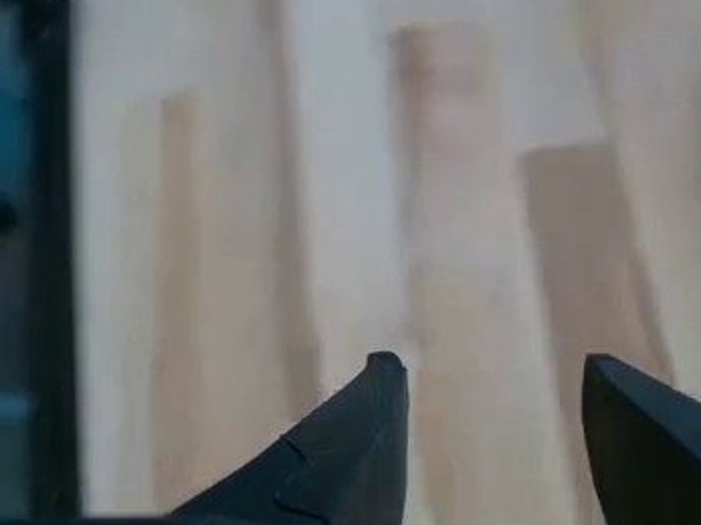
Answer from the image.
Q1. How much extra depth does point (15, 186) have over point (435, 358) (inches)? Just the number.
A1. 2.1

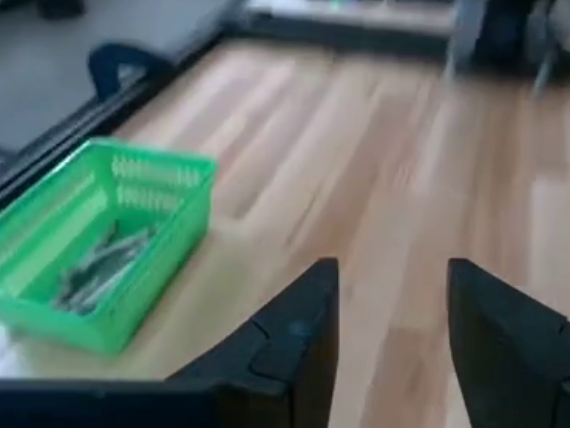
Q2. How much extra depth does point (96, 6) have over point (436, 57) (inches)? Just the number.
A2. 109.5

